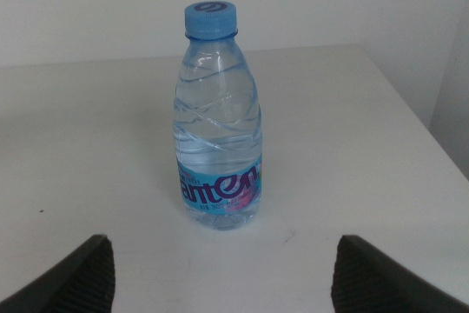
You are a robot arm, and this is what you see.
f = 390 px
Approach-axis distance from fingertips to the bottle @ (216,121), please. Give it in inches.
5.9
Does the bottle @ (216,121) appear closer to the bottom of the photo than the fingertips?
no
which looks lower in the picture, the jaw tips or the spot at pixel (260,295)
the spot at pixel (260,295)
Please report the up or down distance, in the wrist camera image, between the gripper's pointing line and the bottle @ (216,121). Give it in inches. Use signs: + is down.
-0.1
